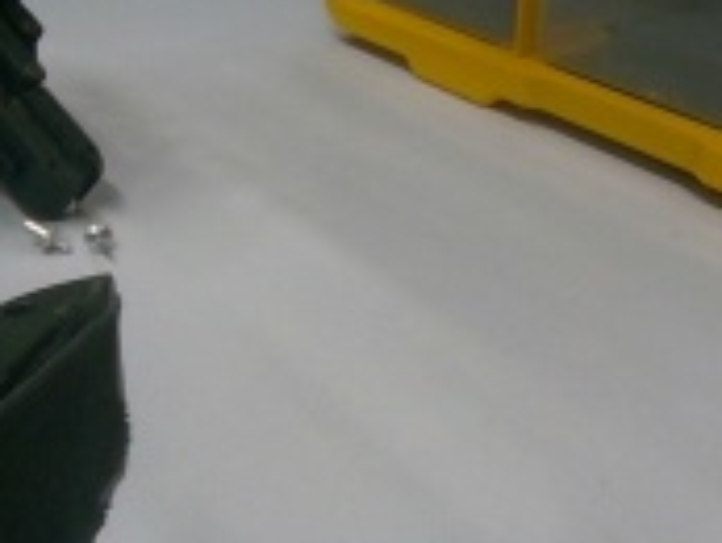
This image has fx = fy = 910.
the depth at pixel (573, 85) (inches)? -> 14.8 inches.
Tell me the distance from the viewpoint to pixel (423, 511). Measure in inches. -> 8.4 inches.
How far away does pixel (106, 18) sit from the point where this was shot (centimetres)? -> 52.7 centimetres.
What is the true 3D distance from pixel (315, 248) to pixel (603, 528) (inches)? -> 5.7 inches.
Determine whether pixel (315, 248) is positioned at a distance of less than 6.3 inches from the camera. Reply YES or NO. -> NO.
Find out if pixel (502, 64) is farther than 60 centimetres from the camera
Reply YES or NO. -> NO.
